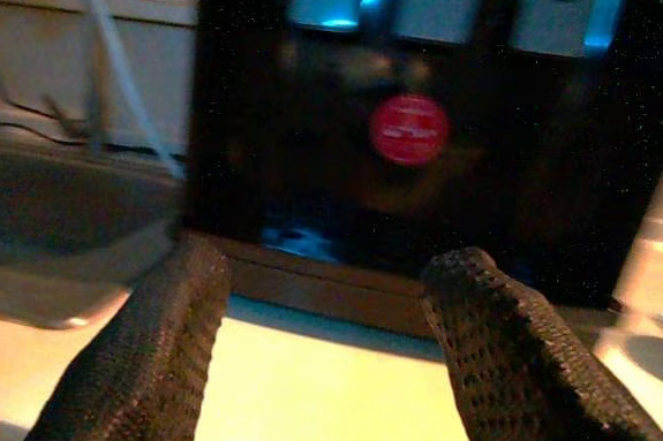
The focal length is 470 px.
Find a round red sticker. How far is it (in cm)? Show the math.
Pixel: (409, 128)
Edge pixels: (368, 130), (449, 130)
Apparent span = 449 − 368 = 81 px
Physical span ≈ 5.2 cm
Distance = focal length × physical span / apparent span = 470 × 5.2 / 81 = 30.2 cm
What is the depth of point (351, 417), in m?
0.23
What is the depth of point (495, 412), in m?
0.07
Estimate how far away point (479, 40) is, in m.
0.28
